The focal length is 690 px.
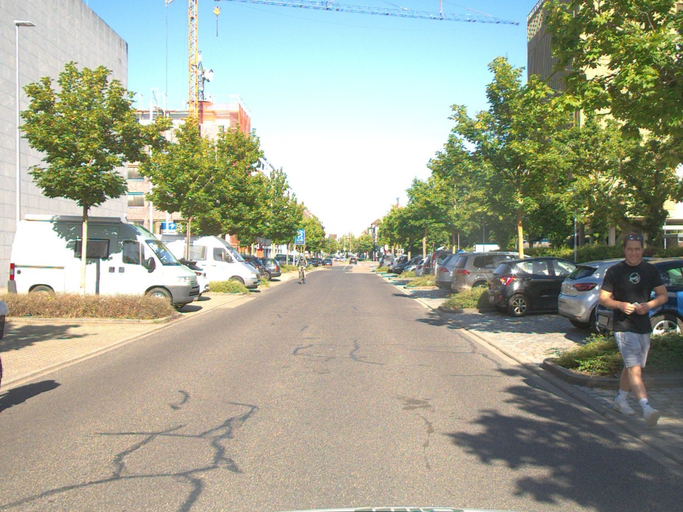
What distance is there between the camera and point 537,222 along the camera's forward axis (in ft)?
156

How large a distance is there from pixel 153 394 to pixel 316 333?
19.5 ft

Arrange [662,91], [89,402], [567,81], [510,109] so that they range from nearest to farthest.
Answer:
[89,402] < [662,91] < [567,81] < [510,109]

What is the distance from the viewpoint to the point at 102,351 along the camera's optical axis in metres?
12.3

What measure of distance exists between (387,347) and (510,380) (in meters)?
3.31

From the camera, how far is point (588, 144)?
37.5 m

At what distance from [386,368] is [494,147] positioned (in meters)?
12.7

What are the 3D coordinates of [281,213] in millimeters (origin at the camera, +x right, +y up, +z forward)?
(-5256, 3516, 60612)

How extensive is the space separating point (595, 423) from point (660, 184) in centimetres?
2727

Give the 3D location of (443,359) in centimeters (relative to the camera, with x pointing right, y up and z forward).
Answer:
(157, -153, 1055)

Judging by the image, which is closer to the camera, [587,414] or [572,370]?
[587,414]

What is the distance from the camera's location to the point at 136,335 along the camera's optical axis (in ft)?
47.3

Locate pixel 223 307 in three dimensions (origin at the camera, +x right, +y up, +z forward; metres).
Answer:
(-3.82, -1.59, 22.55)

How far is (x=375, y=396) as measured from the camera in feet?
25.2

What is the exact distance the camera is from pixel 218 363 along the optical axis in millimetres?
10267

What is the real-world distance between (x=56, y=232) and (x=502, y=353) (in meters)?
13.6

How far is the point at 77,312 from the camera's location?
680 inches

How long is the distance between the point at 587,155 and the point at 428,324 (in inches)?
1334

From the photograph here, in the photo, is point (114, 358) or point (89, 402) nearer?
point (89, 402)

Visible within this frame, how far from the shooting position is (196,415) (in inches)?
280

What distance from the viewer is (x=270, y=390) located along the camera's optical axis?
8112 mm

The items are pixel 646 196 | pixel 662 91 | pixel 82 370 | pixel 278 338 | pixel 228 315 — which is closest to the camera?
pixel 662 91
